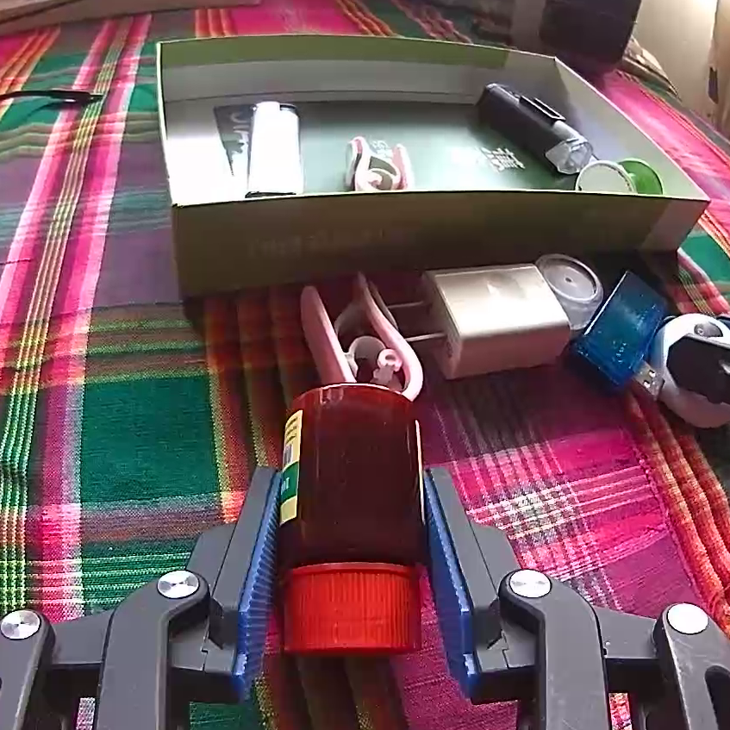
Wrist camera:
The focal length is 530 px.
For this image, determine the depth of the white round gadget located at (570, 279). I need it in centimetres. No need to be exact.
17 cm
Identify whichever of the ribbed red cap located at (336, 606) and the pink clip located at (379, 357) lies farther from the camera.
the pink clip
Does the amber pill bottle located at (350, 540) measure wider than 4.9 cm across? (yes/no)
no
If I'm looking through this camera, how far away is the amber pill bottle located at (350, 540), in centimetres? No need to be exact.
10 cm
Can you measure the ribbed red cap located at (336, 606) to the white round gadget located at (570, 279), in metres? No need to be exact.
0.13 m
